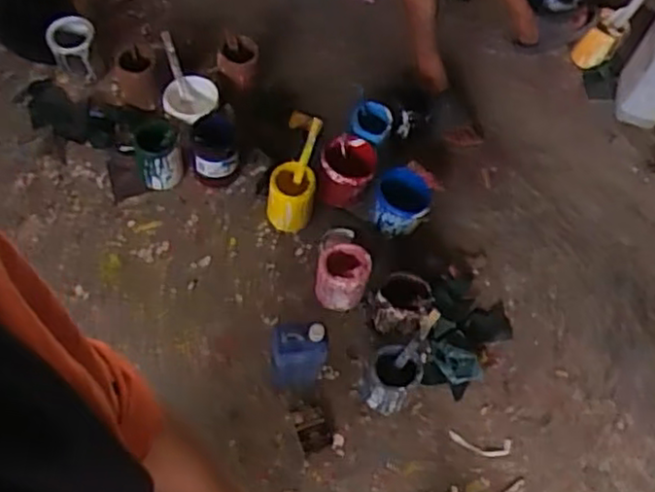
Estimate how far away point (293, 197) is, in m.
1.47
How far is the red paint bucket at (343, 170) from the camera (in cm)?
157.3
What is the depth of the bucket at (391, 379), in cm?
134.1
